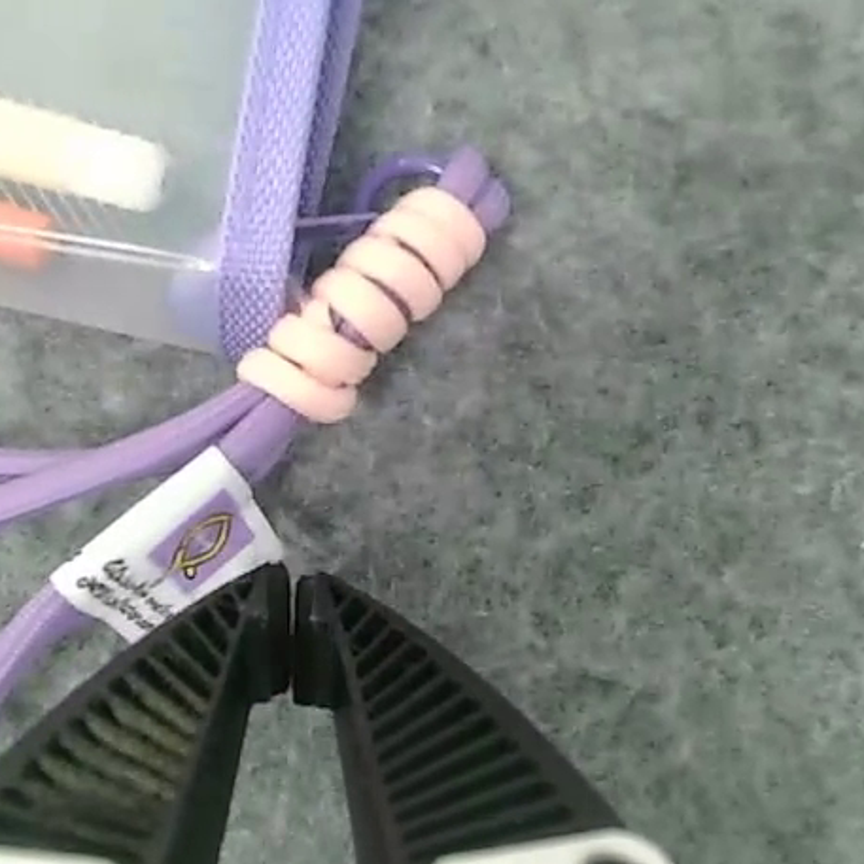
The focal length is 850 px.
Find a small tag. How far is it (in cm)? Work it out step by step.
Position in the image: (197, 534)
Endpoints: (91, 615), (253, 497)
Size in pixels = √((253 − 91)² + (615 − 497)²) = 200 px
True size ≈ 3.0 cm
Depth = focal length × true size / size in pixels = 850 × 3.0 / 200 = 12.8 cm
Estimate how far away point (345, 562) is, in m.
0.138
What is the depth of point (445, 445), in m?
0.140
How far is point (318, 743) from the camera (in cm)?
13.5
